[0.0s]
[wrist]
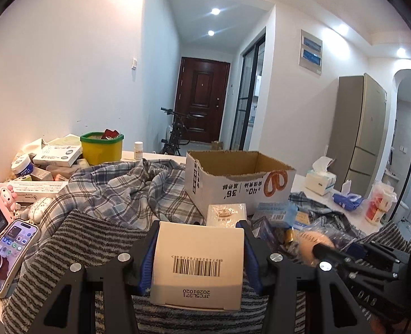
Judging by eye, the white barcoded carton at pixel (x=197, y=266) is 8.2 cm from the camera.
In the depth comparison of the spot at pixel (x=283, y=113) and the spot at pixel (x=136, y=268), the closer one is the spot at pixel (x=136, y=268).
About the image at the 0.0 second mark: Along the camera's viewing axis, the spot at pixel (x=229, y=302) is 7.1 cm out.
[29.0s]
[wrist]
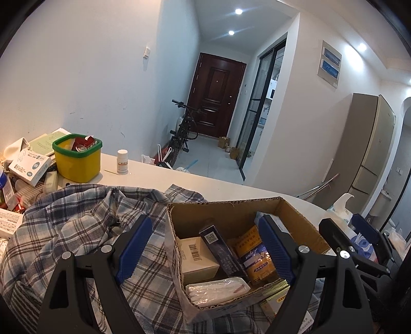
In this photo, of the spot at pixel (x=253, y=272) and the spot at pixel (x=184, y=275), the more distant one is the spot at pixel (x=253, y=272).
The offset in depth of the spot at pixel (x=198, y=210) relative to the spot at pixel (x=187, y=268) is 4.7 cm.
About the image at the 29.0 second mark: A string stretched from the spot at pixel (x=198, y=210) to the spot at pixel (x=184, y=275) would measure 8.6 cm.
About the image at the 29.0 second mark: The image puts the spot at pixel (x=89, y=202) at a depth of 23.7 cm.
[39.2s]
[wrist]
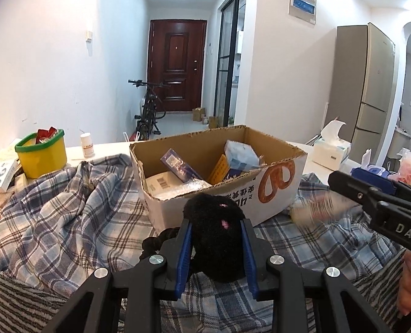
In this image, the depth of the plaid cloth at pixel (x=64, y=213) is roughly 21.6 cm.
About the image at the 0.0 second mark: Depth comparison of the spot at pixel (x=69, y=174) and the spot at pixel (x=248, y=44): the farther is the spot at pixel (x=248, y=44).
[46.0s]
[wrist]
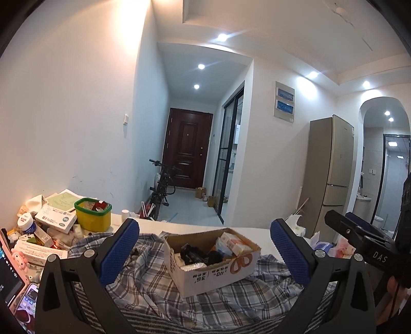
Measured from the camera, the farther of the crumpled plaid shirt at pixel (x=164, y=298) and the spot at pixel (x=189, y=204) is the spot at pixel (x=189, y=204).
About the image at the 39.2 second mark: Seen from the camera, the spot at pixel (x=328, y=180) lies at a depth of 14.4 cm.
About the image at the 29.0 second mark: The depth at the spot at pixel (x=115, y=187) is 25.5 cm.
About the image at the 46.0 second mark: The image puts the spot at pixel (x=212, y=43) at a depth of 148.6 cm.
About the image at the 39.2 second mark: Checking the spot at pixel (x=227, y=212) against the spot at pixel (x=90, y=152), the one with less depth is the spot at pixel (x=227, y=212).
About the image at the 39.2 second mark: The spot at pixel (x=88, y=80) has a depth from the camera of 103.6 cm.
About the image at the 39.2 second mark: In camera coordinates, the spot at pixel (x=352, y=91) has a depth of 126.2 cm.
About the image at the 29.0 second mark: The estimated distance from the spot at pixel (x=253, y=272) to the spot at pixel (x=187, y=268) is 10.3 cm.
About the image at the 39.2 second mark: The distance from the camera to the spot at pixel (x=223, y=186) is 17.7 cm.
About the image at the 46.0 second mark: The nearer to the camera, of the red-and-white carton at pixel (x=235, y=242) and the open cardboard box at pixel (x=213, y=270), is the open cardboard box.
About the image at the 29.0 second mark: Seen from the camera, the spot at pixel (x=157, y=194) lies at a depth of 30.1 cm.
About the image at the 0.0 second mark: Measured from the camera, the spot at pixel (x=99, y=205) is 26.3 cm away.
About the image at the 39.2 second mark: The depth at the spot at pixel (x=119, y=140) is 194.5 cm.
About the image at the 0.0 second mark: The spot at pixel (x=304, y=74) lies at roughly 145.4 cm from the camera.
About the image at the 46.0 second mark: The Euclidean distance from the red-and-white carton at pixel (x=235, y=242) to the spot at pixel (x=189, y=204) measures 289.1 cm.
